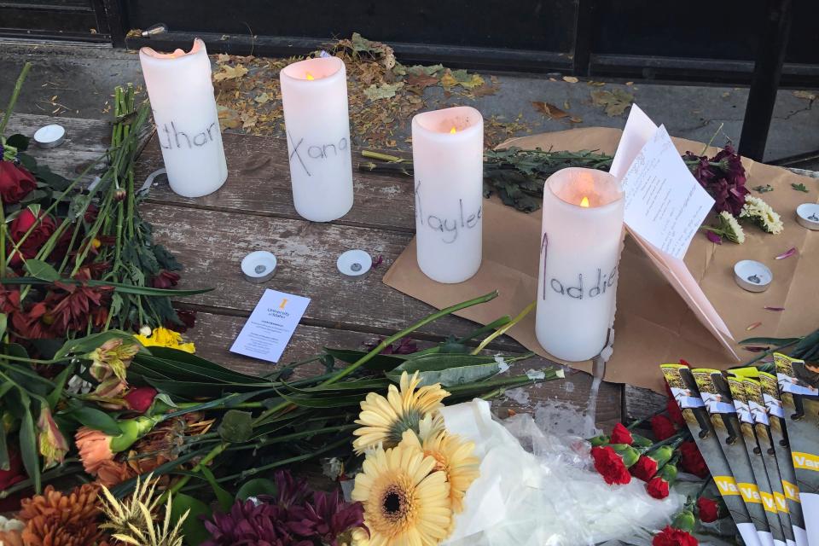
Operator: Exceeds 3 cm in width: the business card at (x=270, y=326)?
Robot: Yes.
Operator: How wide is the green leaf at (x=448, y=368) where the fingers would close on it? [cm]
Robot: Roughly 2.8 cm.
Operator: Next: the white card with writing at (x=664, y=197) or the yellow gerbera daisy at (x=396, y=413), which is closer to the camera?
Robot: The yellow gerbera daisy.
